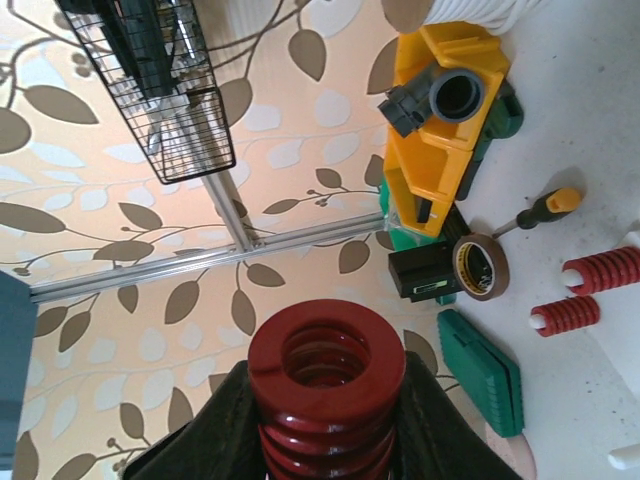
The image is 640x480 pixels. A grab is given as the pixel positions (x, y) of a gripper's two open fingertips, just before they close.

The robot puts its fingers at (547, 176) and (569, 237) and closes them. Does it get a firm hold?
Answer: Yes

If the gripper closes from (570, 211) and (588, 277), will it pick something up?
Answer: No

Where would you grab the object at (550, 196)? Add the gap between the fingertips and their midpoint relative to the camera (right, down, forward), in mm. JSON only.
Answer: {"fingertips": [[544, 188], [559, 230]], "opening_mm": 47, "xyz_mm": [248, -31, 406]}

